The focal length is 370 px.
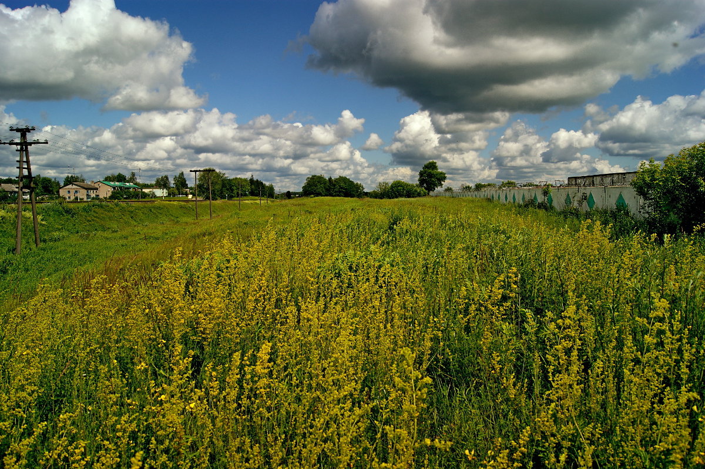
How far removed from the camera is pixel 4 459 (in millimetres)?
2158

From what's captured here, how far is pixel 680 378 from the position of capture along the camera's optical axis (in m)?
3.09

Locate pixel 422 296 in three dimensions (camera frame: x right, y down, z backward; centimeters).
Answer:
(86, 76, -445)

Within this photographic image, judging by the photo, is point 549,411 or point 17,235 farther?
point 17,235

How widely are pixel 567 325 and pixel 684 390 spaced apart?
4.22 feet

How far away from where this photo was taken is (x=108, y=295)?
5.21 metres

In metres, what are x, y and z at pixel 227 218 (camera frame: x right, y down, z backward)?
(-8.96, -1.18, -26.25)

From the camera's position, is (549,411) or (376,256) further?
(376,256)

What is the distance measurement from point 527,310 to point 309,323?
2.67 m

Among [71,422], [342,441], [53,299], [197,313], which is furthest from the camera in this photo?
[53,299]

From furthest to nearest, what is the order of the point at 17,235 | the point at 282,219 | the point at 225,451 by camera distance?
the point at 17,235 > the point at 282,219 > the point at 225,451

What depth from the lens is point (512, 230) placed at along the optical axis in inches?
335

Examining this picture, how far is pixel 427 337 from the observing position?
3188 millimetres

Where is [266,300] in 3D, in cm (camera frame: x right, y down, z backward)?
(-118, 90, -501)

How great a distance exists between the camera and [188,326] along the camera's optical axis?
4.12 m

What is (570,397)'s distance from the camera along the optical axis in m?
2.62

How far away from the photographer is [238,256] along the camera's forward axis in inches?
236

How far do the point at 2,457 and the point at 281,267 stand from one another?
378cm

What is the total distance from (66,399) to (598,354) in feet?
15.4

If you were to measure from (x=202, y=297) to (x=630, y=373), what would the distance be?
4233 mm

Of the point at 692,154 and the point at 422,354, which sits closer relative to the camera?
the point at 422,354

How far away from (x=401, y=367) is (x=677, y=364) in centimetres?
248

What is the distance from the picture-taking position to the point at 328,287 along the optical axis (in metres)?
5.10
